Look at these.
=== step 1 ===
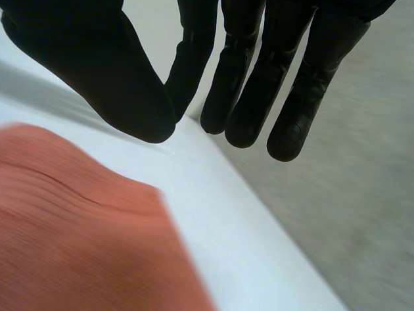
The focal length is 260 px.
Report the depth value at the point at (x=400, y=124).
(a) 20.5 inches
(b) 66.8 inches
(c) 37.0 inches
a
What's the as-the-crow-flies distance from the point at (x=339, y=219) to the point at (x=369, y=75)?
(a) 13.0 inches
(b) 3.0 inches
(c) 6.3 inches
a
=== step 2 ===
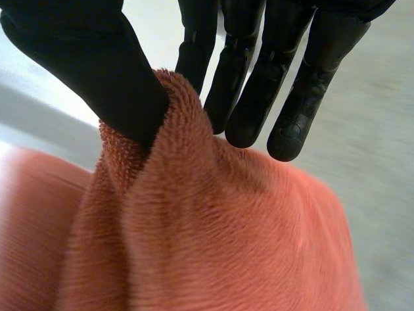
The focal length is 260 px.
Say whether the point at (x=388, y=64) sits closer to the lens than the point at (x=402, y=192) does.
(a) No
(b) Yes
a
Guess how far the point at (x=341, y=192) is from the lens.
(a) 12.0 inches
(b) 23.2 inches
b
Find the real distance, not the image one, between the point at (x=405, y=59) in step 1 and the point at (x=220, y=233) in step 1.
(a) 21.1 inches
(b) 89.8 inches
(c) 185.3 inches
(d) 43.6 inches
a
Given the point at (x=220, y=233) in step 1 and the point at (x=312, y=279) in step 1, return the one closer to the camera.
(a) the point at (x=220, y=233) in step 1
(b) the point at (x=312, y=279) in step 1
a
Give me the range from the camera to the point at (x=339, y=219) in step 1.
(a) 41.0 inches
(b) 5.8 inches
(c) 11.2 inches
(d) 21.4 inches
d
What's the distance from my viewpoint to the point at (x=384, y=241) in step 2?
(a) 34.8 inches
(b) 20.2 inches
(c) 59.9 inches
b
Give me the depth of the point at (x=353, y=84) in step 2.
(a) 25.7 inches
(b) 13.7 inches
a
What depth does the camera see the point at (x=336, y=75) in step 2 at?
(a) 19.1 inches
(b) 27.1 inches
b
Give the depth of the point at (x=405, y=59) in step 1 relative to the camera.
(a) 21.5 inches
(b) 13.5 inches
a
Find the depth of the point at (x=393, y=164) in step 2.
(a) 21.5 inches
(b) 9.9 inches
a
